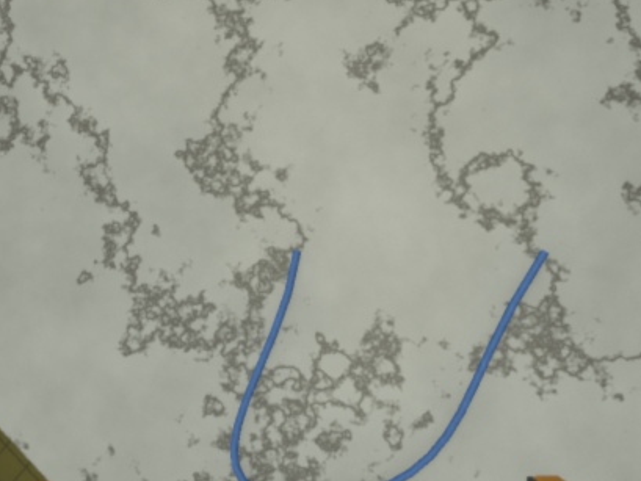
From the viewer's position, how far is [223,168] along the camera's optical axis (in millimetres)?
389

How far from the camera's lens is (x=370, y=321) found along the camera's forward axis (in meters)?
0.365

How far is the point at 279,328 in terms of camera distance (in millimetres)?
369

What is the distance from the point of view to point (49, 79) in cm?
41.3

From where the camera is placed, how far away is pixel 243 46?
0.396 m

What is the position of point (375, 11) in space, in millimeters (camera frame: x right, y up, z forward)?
(31, 132, 386)

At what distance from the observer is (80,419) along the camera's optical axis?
38.3 centimetres

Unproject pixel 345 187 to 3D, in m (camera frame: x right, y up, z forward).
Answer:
(0.014, 0.030, 0.376)

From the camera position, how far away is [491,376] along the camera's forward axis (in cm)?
35.2

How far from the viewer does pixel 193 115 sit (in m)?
0.396

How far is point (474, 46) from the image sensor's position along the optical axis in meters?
0.375
